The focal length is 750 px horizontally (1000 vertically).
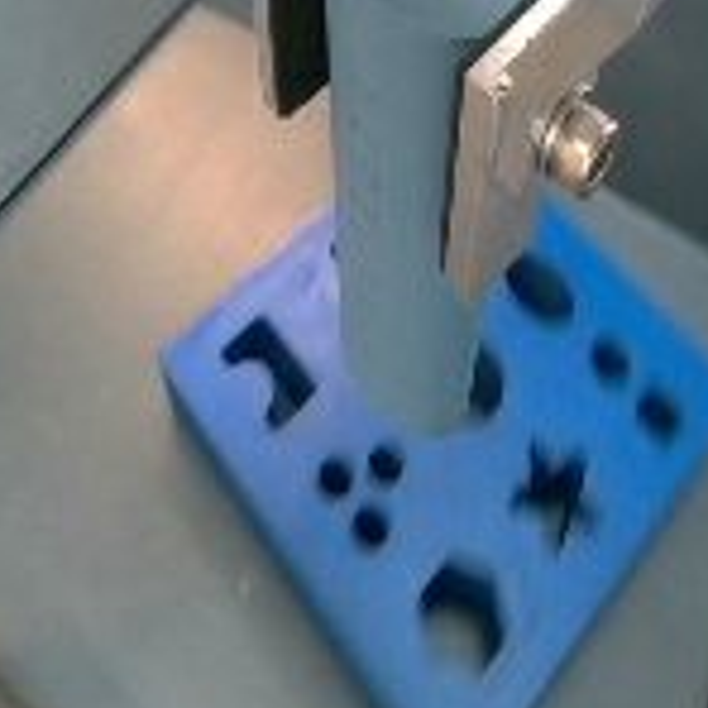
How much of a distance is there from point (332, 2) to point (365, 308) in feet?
0.182

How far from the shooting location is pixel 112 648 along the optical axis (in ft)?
1.313

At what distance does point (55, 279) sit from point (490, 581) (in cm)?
31.4

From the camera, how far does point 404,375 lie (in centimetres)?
17.5

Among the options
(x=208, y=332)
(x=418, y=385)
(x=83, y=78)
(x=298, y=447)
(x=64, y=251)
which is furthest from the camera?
(x=83, y=78)

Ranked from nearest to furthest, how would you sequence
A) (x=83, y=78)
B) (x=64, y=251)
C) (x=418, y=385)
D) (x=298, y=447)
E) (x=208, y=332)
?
(x=418, y=385), (x=298, y=447), (x=208, y=332), (x=64, y=251), (x=83, y=78)

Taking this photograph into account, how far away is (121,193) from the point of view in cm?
51.9

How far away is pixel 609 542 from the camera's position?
1.234 ft

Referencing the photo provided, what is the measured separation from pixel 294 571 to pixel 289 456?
4.4cm

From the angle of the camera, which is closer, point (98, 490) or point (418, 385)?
point (418, 385)

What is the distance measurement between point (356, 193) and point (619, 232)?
41.5cm

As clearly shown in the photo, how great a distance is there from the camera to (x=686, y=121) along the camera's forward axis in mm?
477

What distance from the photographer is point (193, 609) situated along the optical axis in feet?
1.341

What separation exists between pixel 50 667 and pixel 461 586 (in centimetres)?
21.7

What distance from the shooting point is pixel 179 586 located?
41.4cm

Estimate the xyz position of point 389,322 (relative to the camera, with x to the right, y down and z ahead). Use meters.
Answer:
(0.008, -0.005, 0.164)

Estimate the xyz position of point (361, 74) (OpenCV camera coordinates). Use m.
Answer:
(0.001, -0.035, 0.124)

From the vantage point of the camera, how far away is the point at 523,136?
10.5 centimetres

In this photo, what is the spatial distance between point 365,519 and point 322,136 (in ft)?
0.795

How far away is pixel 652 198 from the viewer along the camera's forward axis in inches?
20.15

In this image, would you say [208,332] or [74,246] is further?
[74,246]

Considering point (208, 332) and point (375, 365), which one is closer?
point (375, 365)

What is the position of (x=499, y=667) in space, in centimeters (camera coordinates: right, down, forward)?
(6.8, 10.9, 35.1)
